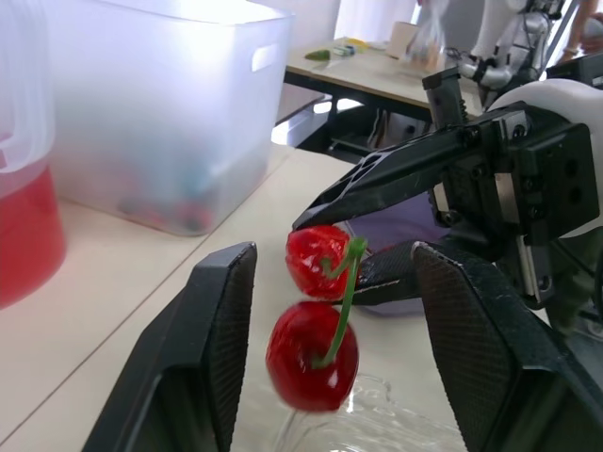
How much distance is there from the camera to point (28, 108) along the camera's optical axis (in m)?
0.245

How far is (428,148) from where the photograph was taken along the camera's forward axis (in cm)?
12.5

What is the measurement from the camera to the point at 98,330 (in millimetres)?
307

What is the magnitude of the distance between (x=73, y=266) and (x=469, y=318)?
0.390 m

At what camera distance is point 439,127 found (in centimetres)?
15.0

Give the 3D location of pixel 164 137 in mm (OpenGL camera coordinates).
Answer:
(-130, 83, -350)

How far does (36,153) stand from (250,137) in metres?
0.225

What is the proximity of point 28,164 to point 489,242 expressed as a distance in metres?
0.322

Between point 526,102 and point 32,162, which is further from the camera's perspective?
point 32,162

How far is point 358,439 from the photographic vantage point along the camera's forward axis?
0.259 metres

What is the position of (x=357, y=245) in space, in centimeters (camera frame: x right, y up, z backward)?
(1.6, -0.6, -10.8)

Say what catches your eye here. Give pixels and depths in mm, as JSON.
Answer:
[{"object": "green stem", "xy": [347, 299], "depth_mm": 107}, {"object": "free cherry", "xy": [312, 359], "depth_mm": 99}]

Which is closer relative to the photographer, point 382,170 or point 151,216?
point 382,170

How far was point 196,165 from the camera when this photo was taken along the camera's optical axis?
0.374 meters

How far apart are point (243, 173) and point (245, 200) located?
5.4 centimetres

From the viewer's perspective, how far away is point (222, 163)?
40.1 centimetres

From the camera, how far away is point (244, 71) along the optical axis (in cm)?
37.4
